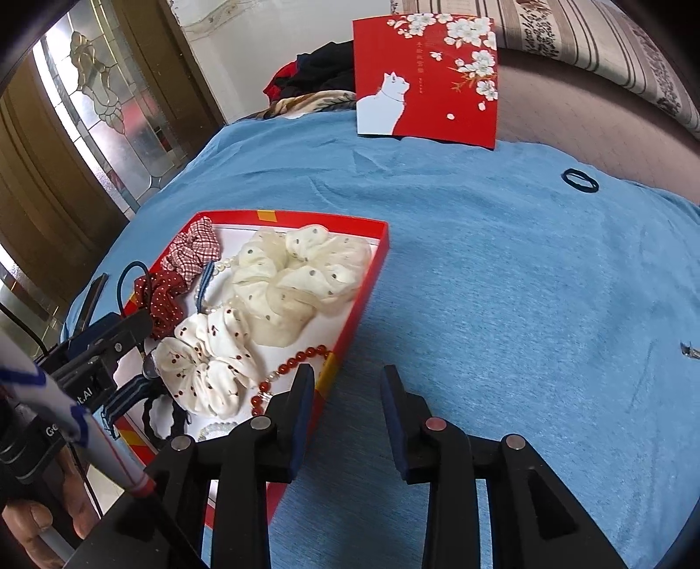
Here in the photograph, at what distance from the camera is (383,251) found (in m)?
0.22

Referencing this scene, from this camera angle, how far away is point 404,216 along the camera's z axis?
0.837ft

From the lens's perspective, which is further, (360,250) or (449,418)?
(360,250)

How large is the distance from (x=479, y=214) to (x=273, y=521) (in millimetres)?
312

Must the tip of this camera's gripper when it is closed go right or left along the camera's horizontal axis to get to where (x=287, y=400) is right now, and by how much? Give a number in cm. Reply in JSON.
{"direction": "left", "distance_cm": 2.2}

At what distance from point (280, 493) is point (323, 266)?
0.16 meters

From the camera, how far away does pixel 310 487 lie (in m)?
0.14

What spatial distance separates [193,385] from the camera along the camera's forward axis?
17.2 cm

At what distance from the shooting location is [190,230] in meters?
0.27

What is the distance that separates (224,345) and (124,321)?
0.235 feet

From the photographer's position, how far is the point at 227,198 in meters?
0.37

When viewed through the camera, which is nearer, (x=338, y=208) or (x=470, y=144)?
(x=338, y=208)

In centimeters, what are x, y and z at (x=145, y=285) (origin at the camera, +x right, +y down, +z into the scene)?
(-21.3, -1.8, 22.6)

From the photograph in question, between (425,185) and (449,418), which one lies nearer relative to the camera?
(449,418)

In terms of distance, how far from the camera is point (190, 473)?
5.5 centimetres

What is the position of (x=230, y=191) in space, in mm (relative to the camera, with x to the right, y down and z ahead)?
(-190, -183, 386)

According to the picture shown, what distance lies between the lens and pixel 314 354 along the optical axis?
0.19 m

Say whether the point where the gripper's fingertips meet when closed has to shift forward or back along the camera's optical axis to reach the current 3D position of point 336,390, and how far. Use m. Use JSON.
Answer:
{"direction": "forward", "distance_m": 0.047}

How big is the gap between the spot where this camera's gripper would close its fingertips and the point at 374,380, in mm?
51

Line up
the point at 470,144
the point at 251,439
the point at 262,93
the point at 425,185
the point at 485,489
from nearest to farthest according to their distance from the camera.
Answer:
the point at 251,439, the point at 485,489, the point at 425,185, the point at 470,144, the point at 262,93

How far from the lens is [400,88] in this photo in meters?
0.32

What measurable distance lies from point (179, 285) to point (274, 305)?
12.7 centimetres

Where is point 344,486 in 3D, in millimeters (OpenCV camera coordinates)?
(-1, 113, 137)

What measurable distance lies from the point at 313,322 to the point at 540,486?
0.586 ft

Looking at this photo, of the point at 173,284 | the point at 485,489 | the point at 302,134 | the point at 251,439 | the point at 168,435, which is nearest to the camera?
the point at 251,439

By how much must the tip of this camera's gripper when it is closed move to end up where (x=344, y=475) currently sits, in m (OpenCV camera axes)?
(-0.002, 0.070, 0.012)

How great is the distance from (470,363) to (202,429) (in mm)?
202
